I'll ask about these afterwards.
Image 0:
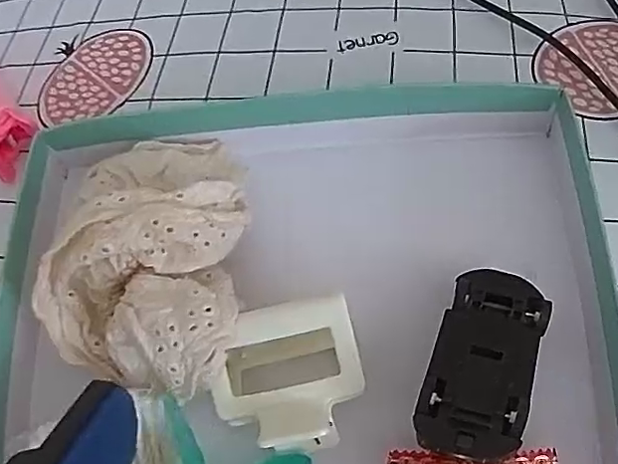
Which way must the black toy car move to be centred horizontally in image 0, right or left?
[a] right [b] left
b

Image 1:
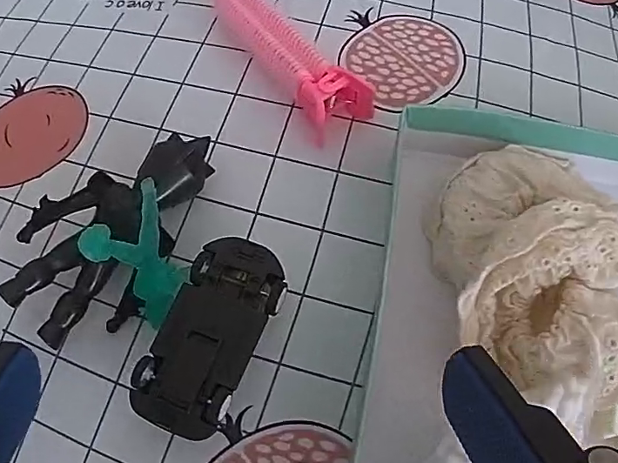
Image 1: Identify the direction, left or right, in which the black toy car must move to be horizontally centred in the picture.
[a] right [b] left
a

